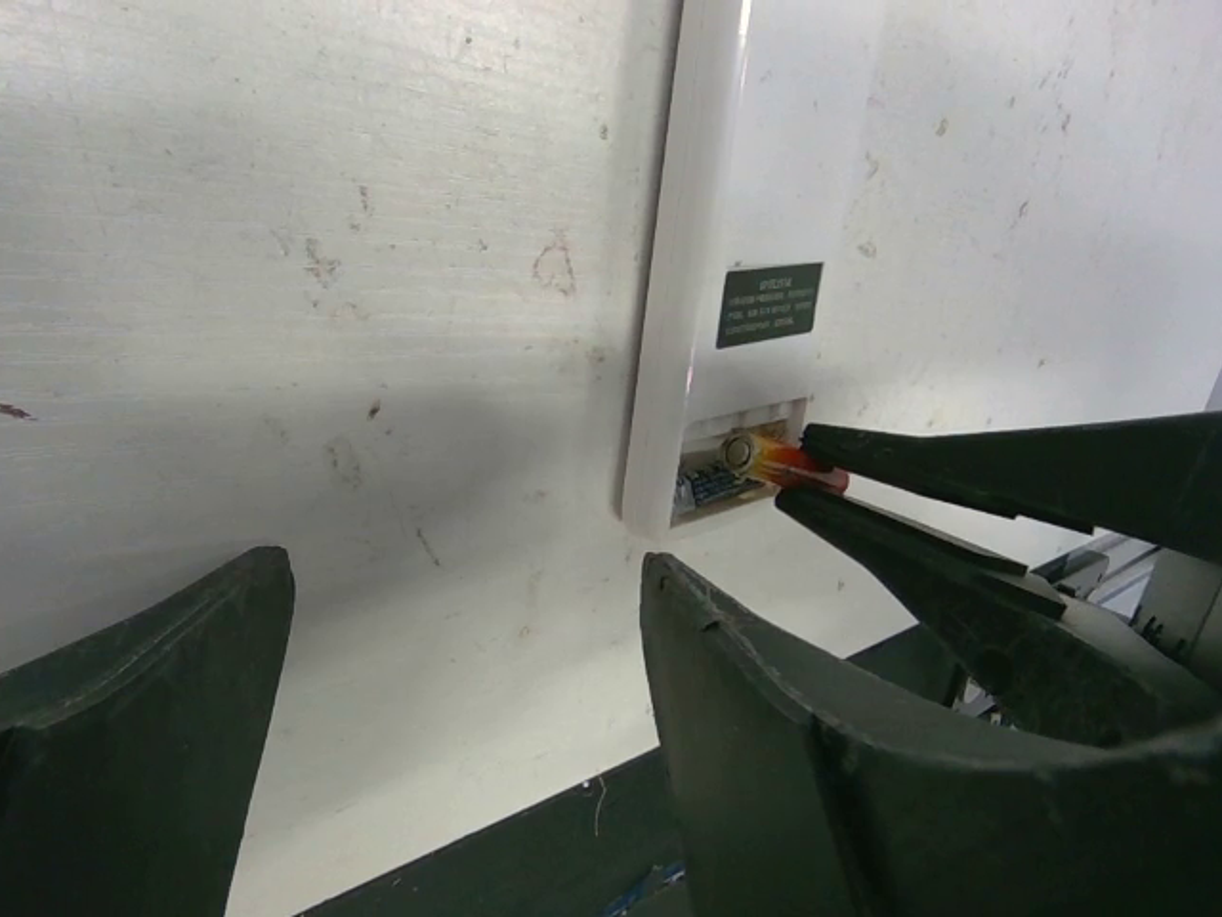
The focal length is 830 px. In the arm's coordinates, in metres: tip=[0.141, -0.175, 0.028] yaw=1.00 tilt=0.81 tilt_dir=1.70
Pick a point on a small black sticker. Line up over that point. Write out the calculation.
Small black sticker: pixel (772, 295)
Where the gripper would land: (393, 517)
Gap right in the picture ≈ 0.091 m
Gap up in the picture ≈ 0.037 m
Picture right, in the arm's axes = (cos(yaw), sin(yaw)) = (cos(1.00), sin(1.00)) = (0.540, 0.841)
Picture up, in the arm's axes = (-sin(yaw), cos(yaw)) = (-0.841, 0.540)
Move = gap right · picture right + gap up · picture up = 0.091 · (0.540, 0.841) + 0.037 · (-0.841, 0.540) = (0.018, 0.097) m
New position = tip + move = (0.141, -0.175) + (0.018, 0.097) = (0.159, -0.078) m
Distance to move = √(0.018² + 0.097²) = 0.099 m
Lined up already (within 0.02 m)? 0.099 ≥ 0.02, so no
